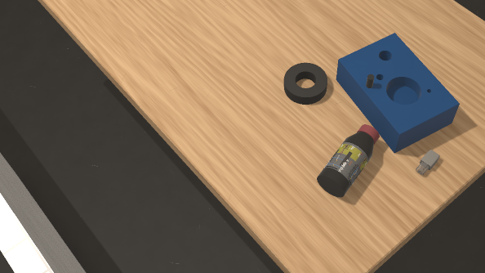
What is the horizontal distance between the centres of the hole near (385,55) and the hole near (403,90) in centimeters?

6.7

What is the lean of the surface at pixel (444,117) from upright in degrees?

0

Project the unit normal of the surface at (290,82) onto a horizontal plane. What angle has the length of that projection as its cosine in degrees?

90

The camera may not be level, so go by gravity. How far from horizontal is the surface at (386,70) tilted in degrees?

1

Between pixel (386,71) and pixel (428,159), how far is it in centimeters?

14.1

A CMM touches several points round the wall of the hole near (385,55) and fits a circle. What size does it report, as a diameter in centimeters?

2.0

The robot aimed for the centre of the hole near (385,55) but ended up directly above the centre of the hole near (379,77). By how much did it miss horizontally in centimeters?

4.2

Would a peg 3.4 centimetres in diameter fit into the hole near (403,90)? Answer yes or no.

yes

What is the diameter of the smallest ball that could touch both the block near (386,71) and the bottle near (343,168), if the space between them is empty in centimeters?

1.2

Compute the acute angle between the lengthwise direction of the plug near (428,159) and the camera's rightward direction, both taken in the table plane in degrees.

47

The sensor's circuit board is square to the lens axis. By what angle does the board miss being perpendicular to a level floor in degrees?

58

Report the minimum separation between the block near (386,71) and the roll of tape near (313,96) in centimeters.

1.7

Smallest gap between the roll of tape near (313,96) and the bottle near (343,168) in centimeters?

8.4

